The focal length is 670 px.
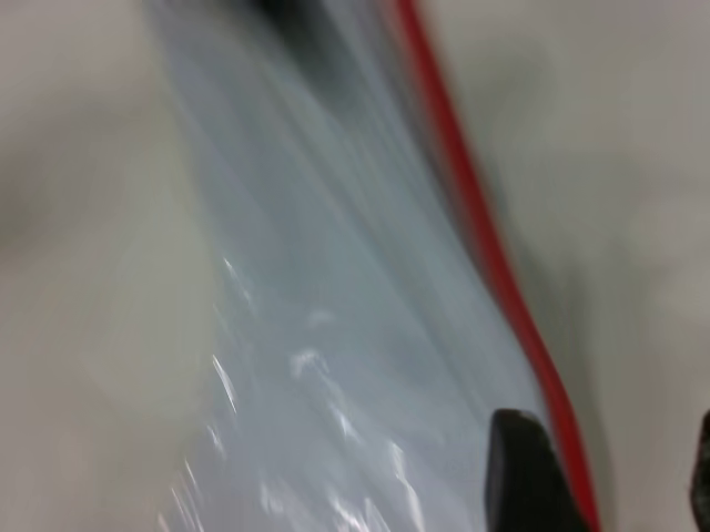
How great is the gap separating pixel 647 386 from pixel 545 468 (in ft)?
0.612

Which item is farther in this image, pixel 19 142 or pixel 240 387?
pixel 19 142

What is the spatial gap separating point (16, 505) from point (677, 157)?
37.8cm

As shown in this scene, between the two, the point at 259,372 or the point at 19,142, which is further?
the point at 19,142

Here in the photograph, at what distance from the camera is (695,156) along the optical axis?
0.946 ft

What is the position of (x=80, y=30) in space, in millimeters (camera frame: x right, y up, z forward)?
(-192, 173, 488)

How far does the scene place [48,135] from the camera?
470 mm

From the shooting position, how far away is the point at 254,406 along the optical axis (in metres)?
0.329

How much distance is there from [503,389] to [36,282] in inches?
11.99

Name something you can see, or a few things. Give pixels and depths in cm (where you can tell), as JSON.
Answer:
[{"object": "bag", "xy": [334, 334], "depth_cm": 32.5}, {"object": "zipper", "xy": [488, 255]}]

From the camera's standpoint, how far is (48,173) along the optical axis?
0.460 m

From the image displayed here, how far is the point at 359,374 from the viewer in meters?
0.315

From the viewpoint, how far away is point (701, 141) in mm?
289

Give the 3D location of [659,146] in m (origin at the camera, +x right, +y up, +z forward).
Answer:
(0.135, 0.055, 0.297)

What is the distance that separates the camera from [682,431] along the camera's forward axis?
10.12 inches

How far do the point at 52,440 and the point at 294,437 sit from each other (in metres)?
0.157

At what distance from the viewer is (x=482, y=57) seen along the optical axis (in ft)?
1.184
